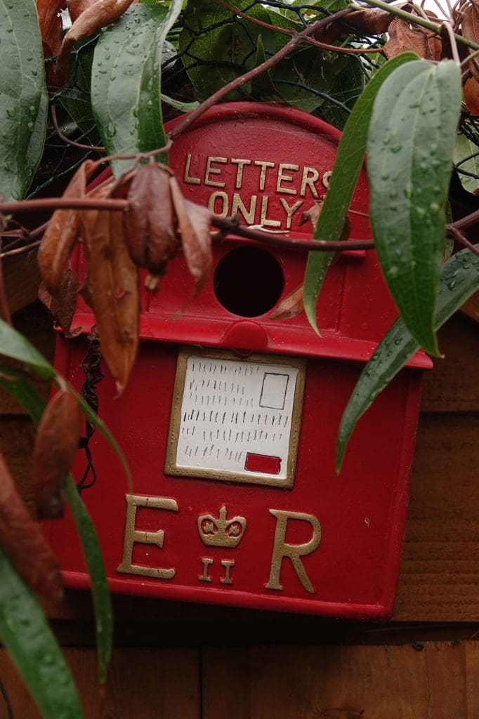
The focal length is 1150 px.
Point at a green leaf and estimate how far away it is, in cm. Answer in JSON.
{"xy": [413, 185], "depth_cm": 42.2}
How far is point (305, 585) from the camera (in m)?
0.555
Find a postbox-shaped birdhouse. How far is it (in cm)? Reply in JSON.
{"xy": [253, 401], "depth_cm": 55.4}
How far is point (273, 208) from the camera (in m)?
0.559
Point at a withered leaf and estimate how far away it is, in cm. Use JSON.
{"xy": [112, 289], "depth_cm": 44.0}
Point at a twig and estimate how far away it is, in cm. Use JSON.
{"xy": [256, 70], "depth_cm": 55.5}
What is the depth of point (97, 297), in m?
0.441
